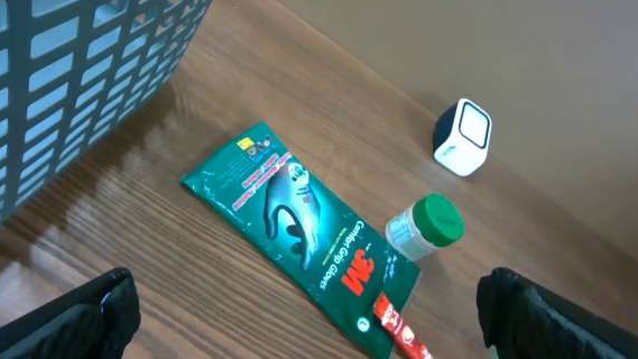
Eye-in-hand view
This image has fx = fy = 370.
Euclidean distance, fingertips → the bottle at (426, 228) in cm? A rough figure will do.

38

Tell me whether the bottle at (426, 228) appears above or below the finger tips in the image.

above

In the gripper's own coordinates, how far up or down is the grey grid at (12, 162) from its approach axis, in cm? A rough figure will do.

down 3

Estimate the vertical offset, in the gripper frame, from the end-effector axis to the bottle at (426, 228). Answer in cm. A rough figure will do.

down 20

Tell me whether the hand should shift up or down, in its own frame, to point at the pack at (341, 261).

down

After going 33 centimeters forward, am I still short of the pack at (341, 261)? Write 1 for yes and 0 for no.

0

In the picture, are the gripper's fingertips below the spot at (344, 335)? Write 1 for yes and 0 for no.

0

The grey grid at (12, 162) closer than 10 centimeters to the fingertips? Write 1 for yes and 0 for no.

0

